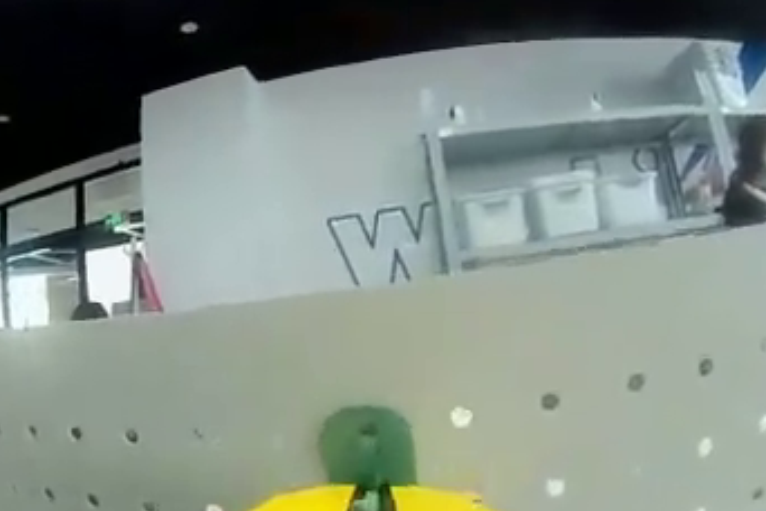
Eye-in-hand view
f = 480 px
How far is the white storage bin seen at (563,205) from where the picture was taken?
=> 1900 millimetres
